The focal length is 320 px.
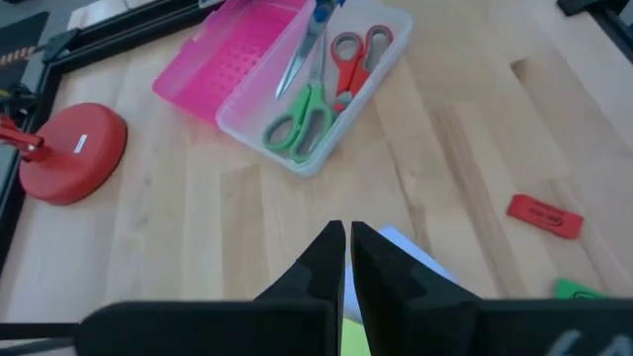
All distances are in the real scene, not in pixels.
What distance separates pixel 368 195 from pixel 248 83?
0.18 metres

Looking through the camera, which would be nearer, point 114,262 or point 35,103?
point 114,262

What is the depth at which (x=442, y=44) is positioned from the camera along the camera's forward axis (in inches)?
14.05

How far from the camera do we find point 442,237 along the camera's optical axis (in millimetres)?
272

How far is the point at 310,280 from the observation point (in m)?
0.07

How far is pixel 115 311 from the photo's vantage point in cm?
3.6

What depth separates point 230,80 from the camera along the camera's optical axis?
1.358 ft

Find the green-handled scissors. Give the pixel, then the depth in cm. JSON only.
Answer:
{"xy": [301, 125], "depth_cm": 34.6}

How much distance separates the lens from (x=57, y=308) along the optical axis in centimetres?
34.6

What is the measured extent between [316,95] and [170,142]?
19.7 cm

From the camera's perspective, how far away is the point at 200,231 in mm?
338

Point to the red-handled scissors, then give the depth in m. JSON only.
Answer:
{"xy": [352, 64], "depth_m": 0.363}

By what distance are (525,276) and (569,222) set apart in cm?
5.4

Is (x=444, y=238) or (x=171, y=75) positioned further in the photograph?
(x=171, y=75)

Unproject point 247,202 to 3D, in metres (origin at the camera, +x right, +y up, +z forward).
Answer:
(-0.075, -0.022, 0.338)

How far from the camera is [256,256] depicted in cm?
31.0

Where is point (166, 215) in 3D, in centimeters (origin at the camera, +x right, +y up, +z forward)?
(-17.2, -3.8, 36.0)

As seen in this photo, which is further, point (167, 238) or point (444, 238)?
point (167, 238)
